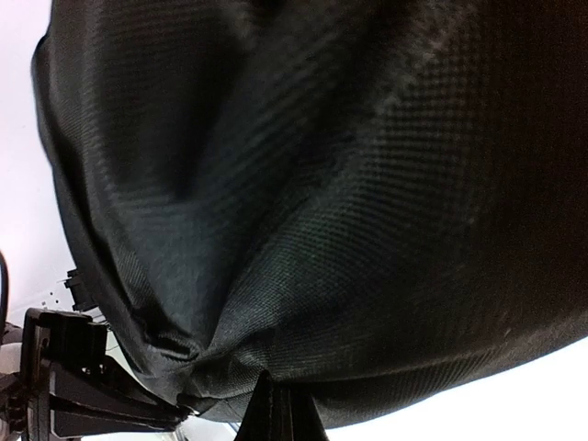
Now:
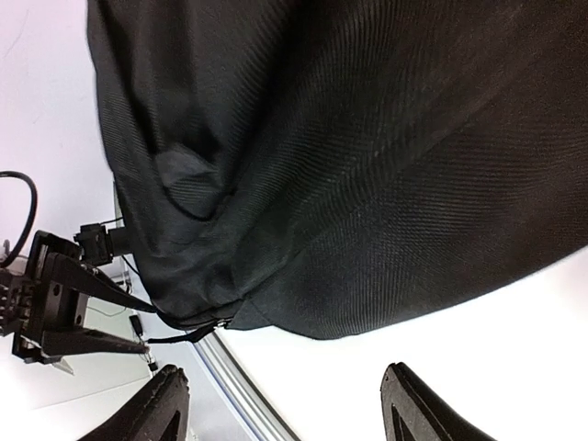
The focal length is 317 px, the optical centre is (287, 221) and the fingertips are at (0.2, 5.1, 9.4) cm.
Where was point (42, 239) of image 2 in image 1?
[35, 320]
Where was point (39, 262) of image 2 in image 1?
[36, 350]
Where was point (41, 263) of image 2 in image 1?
[38, 354]
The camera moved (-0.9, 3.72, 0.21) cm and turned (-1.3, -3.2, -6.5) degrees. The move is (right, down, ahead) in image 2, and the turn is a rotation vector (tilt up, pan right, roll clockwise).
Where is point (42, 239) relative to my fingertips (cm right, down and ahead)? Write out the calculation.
Same point in image 1: (35, 320)
Lens distortion: too large to triangulate
Depth ≈ 18.6 cm
Right of the camera ≈ -18.1 cm
Down from the camera ≈ 1.3 cm
From the fingertips = (right, down, depth) - fingertips = (-18.1, 1.3, 18.6) - (0.2, 5.1, 9.4) = (-18.3, -3.8, 9.2) cm
Between the fingers? no
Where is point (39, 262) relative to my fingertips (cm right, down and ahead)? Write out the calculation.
Same point in image 1: (36, 350)
Lens distortion: too large to triangulate
Depth ≈ 18.2 cm
Right of the camera ≈ -18.1 cm
Down from the camera ≈ 3.0 cm
From the fingertips = (right, down, depth) - fingertips = (-18.1, 3.0, 18.2) - (0.2, 5.1, 9.4) = (-18.3, -2.1, 8.8) cm
Between the fingers? no
